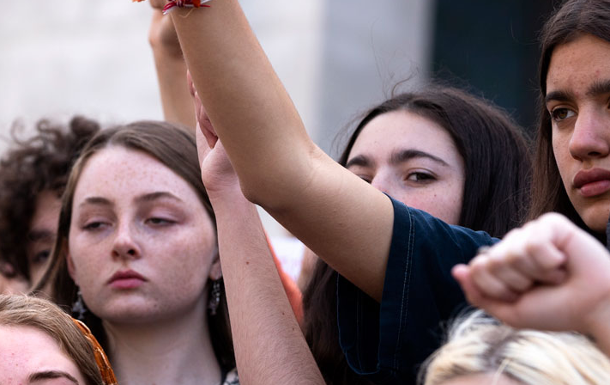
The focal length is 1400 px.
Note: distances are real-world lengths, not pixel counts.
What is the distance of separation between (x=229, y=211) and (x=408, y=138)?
651 mm

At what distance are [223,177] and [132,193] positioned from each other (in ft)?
2.46

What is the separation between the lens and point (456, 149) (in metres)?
3.13

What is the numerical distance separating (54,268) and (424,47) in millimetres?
3274

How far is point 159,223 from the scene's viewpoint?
3.28 meters

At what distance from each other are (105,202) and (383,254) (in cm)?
120

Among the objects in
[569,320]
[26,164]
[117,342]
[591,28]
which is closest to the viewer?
[569,320]

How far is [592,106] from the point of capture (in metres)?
2.55

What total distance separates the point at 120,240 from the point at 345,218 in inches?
43.4

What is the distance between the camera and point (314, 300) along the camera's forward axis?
3.08 m

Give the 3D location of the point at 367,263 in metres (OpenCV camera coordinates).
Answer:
(0.10, 0.11, 2.24)

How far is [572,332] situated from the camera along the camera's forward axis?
1.92m

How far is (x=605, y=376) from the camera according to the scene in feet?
6.43

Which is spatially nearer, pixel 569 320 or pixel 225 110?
pixel 569 320

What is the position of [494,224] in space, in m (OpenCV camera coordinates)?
(0.41, 0.07, 3.04)

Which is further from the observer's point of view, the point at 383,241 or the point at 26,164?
the point at 26,164

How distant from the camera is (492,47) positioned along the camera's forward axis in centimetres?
667

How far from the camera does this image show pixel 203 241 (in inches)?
130

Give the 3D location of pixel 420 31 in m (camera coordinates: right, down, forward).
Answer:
(0.52, -0.73, 6.38)

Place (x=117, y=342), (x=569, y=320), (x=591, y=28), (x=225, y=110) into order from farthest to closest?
(x=117, y=342) → (x=591, y=28) → (x=225, y=110) → (x=569, y=320)

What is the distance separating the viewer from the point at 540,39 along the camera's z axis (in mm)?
2871

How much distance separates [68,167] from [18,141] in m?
0.34
